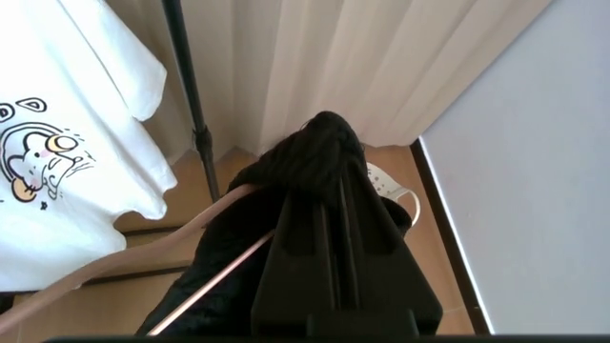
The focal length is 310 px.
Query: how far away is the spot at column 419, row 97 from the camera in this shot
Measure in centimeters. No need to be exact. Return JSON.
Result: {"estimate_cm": 129}
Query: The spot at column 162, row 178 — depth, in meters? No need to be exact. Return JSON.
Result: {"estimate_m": 0.85}
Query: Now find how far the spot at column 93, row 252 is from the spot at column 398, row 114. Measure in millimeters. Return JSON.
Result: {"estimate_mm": 1233}
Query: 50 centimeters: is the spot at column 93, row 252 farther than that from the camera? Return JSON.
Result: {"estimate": true}
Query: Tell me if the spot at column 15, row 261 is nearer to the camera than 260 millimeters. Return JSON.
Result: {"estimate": false}
